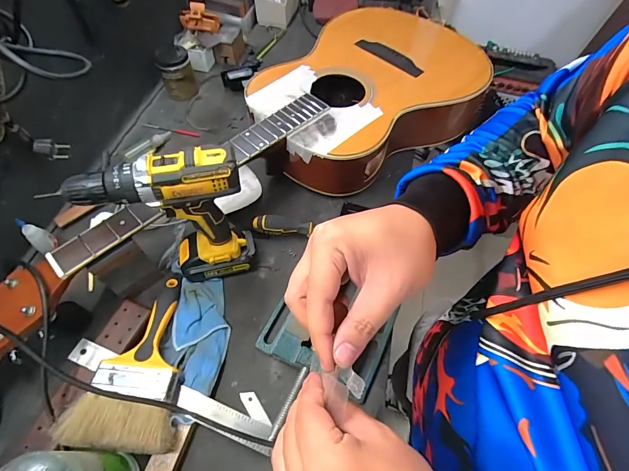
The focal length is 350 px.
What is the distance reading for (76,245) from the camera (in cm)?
44.8

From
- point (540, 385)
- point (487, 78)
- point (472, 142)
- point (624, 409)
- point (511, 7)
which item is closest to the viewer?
point (624, 409)

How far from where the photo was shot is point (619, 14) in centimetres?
89.2

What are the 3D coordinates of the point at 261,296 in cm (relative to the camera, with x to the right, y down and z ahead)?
(-8.2, 9.4, 54.3)

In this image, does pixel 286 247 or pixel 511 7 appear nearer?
pixel 286 247

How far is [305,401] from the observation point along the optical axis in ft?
0.73

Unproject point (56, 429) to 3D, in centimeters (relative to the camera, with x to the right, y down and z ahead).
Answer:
(-28.5, 21.5, 38.6)

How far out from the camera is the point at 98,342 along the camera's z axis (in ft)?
1.56

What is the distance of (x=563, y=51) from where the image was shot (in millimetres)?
1043

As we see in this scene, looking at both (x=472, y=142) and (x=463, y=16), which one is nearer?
(x=472, y=142)

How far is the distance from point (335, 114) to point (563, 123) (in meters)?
0.36

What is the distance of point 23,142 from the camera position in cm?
49.1

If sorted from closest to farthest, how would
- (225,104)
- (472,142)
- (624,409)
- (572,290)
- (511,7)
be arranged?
(624,409) → (572,290) → (472,142) → (225,104) → (511,7)

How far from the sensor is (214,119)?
753 mm

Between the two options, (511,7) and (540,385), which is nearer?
(540,385)

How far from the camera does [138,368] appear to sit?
441 millimetres

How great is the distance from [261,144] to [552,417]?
0.48 meters

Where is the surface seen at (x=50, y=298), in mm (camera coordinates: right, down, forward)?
(-315, 75, 418)

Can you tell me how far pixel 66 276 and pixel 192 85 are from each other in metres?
0.53

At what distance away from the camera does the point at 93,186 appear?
1.295 feet

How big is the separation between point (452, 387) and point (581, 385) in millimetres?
118

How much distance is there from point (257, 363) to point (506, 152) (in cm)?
39.6

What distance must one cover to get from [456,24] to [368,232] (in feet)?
3.97
